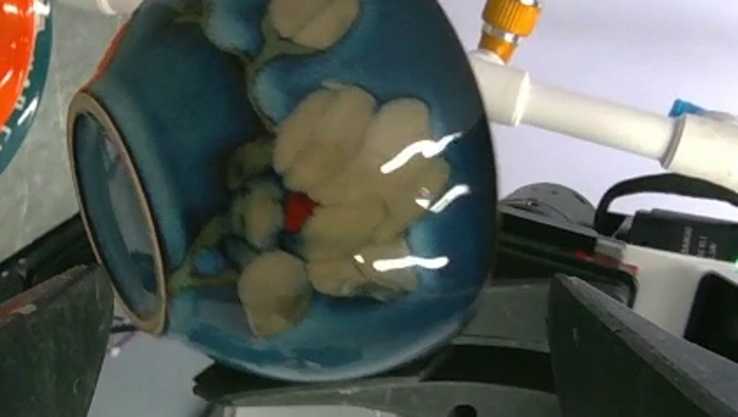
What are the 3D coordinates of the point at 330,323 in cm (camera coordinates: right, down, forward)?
(-0.8, 2.5, 16.4)

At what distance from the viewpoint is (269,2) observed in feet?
0.525

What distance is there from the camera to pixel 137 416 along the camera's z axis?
0.835 meters

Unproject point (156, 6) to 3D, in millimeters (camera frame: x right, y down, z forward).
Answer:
(-49, -47, 173)

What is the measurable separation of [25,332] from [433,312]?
8.9cm

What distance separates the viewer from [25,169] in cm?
53.8

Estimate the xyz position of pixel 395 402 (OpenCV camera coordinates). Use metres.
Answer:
(0.008, 0.058, 0.227)

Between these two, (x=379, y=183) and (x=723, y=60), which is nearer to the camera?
(x=379, y=183)

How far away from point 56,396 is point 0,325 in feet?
0.071

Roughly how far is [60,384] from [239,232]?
47mm

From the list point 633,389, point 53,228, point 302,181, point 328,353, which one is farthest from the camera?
point 53,228

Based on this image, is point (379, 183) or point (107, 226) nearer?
point (379, 183)

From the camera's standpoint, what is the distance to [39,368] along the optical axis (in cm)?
11.6

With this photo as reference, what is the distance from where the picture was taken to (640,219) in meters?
0.306

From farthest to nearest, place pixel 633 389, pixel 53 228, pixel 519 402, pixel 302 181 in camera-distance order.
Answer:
pixel 53 228 → pixel 519 402 → pixel 302 181 → pixel 633 389

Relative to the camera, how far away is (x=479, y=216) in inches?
6.54

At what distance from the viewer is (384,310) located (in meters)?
0.166

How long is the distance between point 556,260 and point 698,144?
0.218 m

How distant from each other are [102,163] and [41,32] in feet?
1.081

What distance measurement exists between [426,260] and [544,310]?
7.6 cm

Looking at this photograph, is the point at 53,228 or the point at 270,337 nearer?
the point at 270,337

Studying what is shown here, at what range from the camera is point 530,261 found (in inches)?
9.29

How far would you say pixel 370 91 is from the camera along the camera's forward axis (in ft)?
0.504
